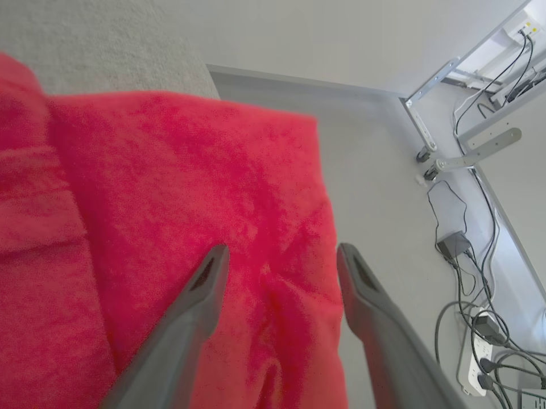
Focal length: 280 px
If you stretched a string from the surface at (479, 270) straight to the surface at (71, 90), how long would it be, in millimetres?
approx 987 mm
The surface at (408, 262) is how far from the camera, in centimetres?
That's 68.5 cm.
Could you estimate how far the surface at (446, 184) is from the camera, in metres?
Approximately 0.903 m.
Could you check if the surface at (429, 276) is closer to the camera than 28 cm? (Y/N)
N
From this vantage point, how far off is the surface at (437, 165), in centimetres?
It's about 85.1 cm away.
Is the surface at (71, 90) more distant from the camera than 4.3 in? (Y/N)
Y
